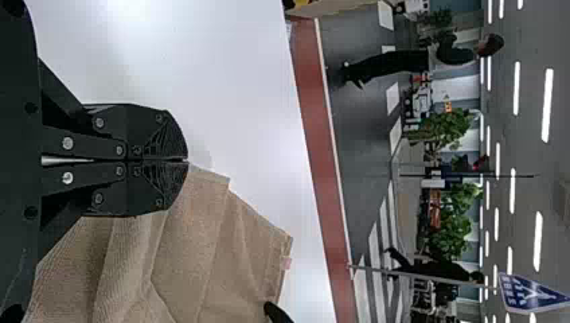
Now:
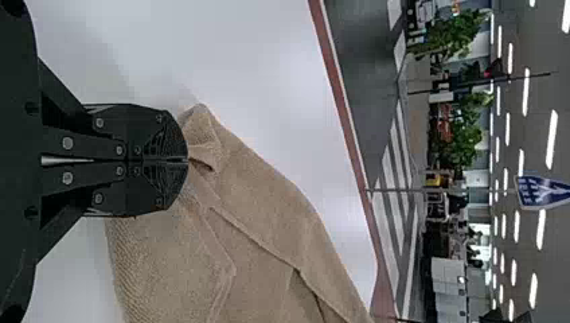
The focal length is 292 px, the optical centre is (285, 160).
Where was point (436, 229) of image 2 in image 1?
[421, 321]
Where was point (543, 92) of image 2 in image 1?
[528, 193]
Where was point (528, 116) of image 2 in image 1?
[516, 214]
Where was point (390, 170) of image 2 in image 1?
[376, 249]
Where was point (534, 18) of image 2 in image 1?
[517, 125]
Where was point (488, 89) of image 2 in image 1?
[478, 182]
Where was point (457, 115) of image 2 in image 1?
[448, 202]
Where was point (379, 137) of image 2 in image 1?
[368, 213]
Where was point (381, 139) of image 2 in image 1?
[369, 215]
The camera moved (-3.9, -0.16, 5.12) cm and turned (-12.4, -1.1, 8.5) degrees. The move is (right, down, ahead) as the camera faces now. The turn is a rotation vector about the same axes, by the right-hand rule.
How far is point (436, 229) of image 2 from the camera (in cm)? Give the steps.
Match in image 1: (421, 321)
Lens distortion: small
Corrected for the turn = (421, 321) rotated by (12.4, 1.1, -8.5) degrees = (433, 228)
Shift in x = 433 - 436 = -3 px, too small to triangulate
Estimated depth ≈ 870.1 cm
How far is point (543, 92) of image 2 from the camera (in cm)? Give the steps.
Match in image 1: (528, 193)
Lens distortion: small
Corrected for the turn = (528, 193) rotated by (12.4, 1.1, -8.5) degrees = (538, 92)
Shift in x = 538 - 543 = -5 px, too small to triangulate
Estimated depth ≈ 581.4 cm
